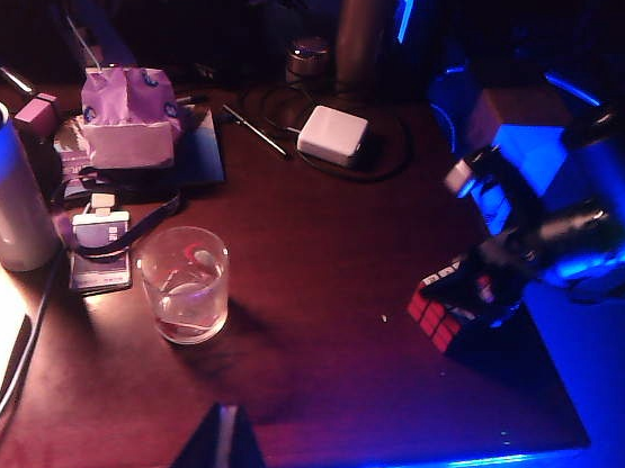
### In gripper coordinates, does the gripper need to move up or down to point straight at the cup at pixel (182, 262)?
down

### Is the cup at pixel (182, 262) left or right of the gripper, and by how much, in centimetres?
left: 8.8 centimeters

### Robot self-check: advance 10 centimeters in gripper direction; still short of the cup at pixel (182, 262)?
yes

